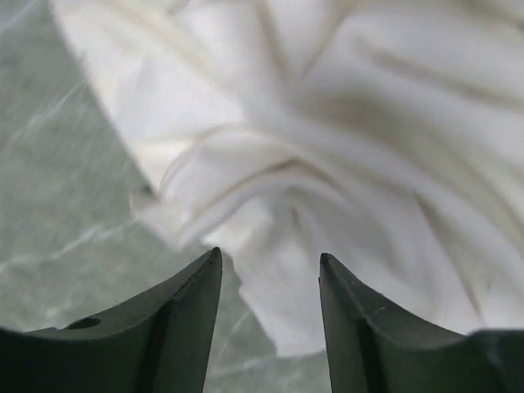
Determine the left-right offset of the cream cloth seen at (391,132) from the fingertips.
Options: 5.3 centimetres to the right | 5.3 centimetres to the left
5.3 centimetres to the right
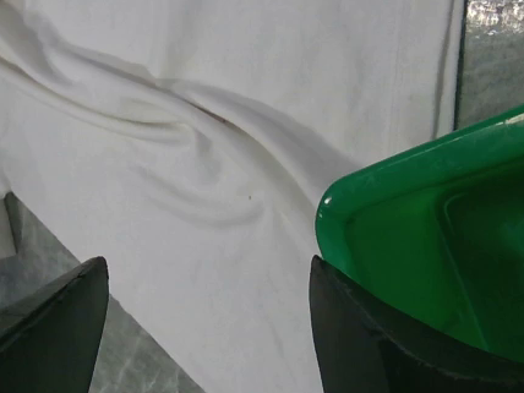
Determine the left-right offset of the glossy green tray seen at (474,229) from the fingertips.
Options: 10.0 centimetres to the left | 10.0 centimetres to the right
10.0 centimetres to the right
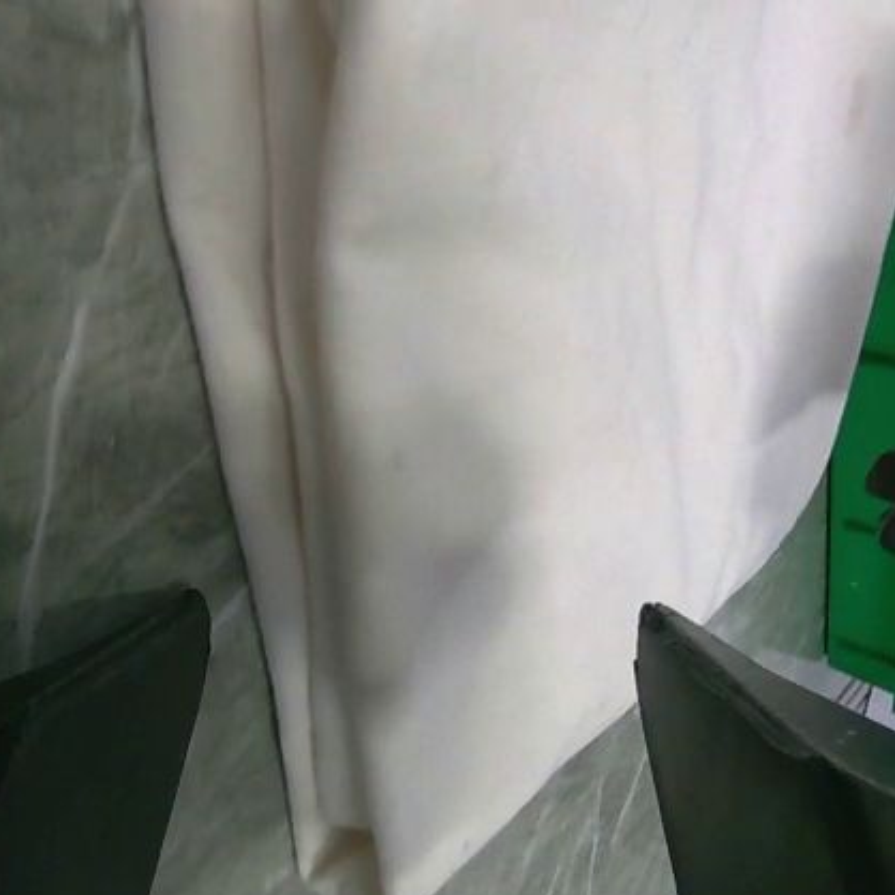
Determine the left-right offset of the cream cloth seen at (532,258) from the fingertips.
2.0 centimetres to the right.
